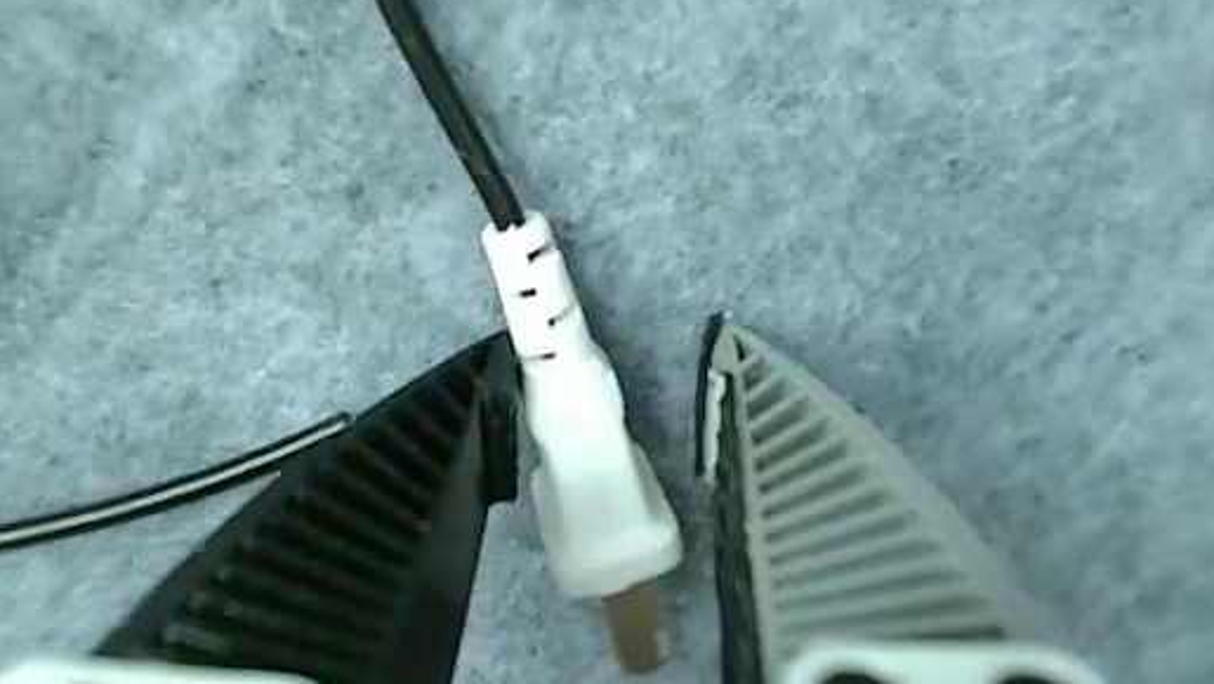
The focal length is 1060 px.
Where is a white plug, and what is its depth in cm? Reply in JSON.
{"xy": [611, 531], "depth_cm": 12.0}
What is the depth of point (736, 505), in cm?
9.7
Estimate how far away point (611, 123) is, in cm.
11.3
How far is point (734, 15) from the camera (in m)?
0.109
